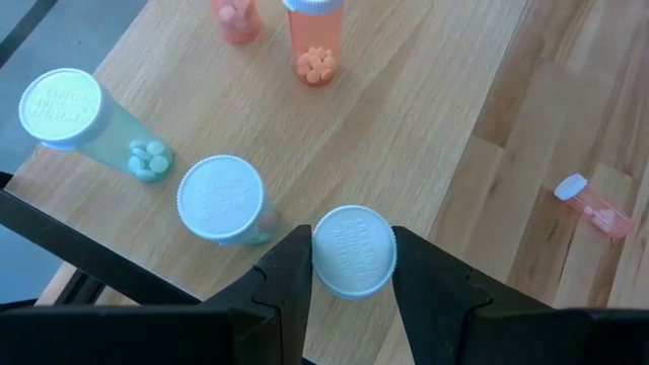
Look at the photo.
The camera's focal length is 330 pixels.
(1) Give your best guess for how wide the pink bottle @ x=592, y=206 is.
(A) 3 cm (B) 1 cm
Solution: A
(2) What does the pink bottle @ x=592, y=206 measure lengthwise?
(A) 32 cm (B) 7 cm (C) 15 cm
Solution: B
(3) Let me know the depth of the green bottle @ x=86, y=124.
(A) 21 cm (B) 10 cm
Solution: B
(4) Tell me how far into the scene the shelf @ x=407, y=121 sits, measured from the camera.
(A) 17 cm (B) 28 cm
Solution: A
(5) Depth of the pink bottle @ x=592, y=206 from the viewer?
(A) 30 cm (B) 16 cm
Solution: A
